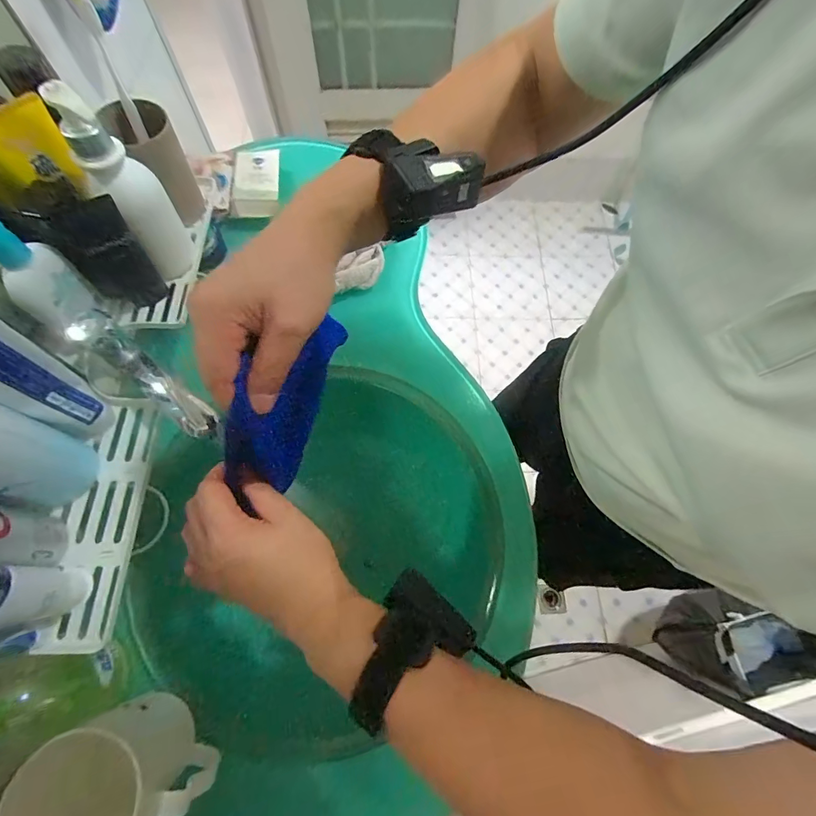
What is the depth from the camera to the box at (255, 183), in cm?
59.8
